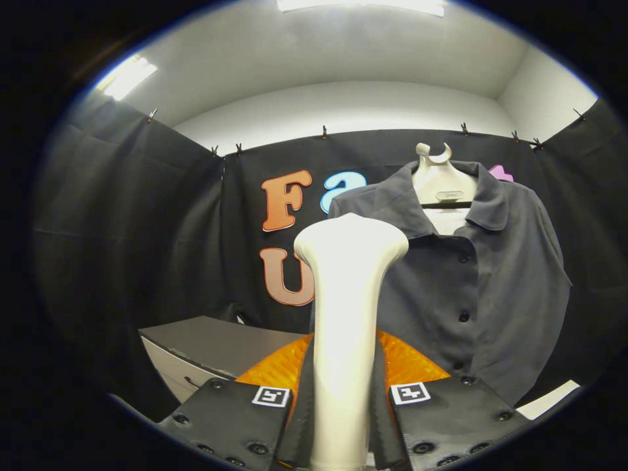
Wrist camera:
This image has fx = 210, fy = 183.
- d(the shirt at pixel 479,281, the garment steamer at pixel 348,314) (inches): 10
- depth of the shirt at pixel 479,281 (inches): 9
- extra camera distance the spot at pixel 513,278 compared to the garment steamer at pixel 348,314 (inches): 4
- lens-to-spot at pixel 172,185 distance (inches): 37
